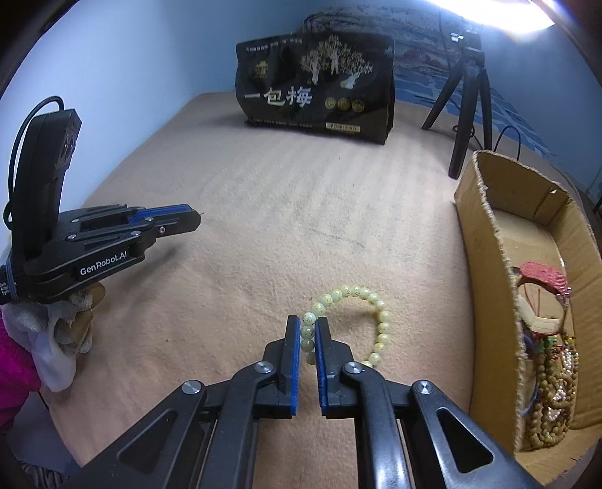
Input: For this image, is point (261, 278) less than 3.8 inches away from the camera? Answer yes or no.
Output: no
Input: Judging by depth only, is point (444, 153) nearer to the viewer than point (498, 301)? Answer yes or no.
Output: no
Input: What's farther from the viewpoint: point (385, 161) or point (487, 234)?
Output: Checking point (385, 161) against point (487, 234), the farther from the camera turns out to be point (385, 161).
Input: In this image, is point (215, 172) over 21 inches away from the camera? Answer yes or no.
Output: no
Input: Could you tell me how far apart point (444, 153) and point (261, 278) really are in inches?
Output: In the real scene, point (444, 153) and point (261, 278) are separated by 11.6 inches, point to point.
